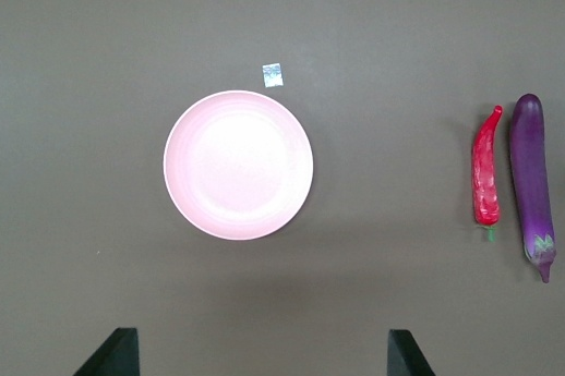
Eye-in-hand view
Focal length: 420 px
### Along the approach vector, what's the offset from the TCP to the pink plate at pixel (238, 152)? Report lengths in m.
0.416 meters.

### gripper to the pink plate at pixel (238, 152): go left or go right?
Left.

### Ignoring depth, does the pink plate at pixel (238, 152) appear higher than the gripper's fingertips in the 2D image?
Yes.

